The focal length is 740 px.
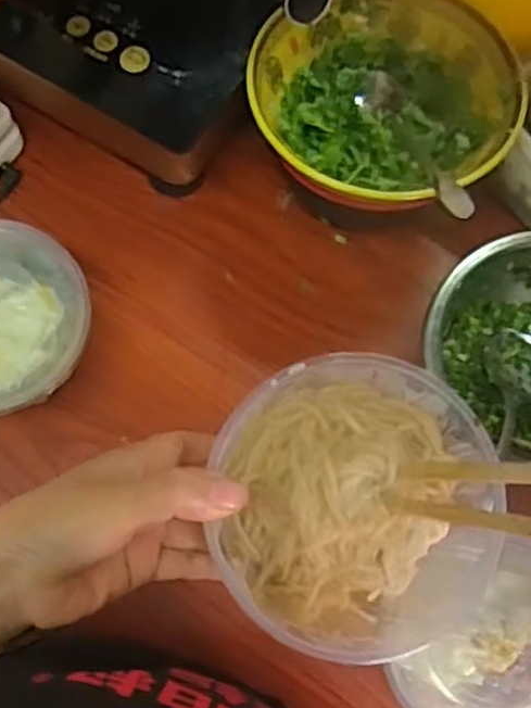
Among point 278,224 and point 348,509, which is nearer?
point 348,509

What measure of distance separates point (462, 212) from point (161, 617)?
0.331 meters

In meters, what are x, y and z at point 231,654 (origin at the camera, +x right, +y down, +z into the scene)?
(-0.024, 0.210, 0.493)

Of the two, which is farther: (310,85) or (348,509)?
(310,85)

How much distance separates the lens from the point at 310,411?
0.347 m

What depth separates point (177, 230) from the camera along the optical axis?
2.003 feet

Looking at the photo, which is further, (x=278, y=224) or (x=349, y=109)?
(x=278, y=224)

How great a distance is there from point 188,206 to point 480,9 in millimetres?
255

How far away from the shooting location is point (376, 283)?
619 millimetres

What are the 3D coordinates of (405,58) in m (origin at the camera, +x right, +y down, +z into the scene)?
(0.102, -0.218, 0.597)

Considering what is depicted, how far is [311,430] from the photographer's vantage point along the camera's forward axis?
0.342m

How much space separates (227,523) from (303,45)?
39.3 cm

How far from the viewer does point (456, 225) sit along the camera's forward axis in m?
0.630

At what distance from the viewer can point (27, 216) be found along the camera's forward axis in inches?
25.40

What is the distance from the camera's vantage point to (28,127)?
62.8 cm

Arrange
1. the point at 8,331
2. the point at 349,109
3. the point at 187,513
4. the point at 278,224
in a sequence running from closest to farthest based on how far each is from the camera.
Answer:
the point at 187,513, the point at 8,331, the point at 349,109, the point at 278,224

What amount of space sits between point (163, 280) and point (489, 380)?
26.3 cm

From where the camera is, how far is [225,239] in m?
0.617

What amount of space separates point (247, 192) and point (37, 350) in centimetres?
23.4

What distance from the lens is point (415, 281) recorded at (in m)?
0.617

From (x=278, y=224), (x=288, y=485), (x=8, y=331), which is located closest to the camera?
(x=288, y=485)

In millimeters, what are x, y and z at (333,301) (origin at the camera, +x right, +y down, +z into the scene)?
(53, -40, 616)
